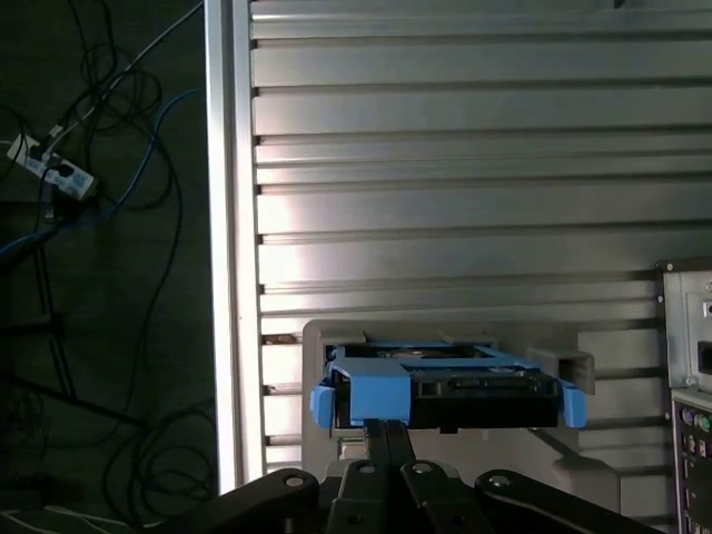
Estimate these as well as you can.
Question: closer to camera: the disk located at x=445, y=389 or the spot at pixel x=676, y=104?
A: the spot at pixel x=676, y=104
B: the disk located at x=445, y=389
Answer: B

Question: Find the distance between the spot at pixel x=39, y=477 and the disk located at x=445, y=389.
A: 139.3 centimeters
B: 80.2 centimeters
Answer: A

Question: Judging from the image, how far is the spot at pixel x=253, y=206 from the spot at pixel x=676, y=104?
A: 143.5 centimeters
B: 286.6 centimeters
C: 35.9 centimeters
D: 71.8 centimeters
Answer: C

